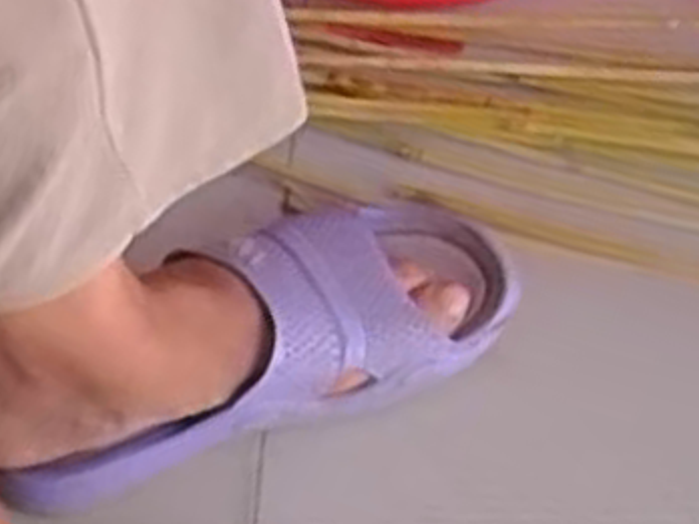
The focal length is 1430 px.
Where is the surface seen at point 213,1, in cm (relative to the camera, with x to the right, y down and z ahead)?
(-4.6, -8.9, 48.6)

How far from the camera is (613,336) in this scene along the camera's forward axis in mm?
660

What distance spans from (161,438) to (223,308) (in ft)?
0.212

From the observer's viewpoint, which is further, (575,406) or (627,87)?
(627,87)

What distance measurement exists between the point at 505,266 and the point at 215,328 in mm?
142

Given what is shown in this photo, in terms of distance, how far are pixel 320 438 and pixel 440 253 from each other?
10.1 centimetres

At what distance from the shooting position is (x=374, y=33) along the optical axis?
0.749 meters

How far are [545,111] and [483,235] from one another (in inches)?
3.66

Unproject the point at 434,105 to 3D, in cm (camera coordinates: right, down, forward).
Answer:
(4.3, -7.9, 71.9)

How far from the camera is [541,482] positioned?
2.056 feet

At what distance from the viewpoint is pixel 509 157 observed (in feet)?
2.333

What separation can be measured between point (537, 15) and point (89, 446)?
328 mm

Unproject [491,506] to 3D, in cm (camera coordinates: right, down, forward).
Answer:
(6.2, 10.7, 62.4)

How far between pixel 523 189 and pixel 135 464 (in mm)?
232

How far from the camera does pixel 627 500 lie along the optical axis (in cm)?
61.8

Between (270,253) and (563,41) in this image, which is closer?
(270,253)

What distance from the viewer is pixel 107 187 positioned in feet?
1.645

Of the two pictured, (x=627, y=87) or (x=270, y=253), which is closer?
(x=270, y=253)

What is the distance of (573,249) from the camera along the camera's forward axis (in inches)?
26.95

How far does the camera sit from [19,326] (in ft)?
1.806

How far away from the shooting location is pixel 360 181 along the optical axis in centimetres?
71.6
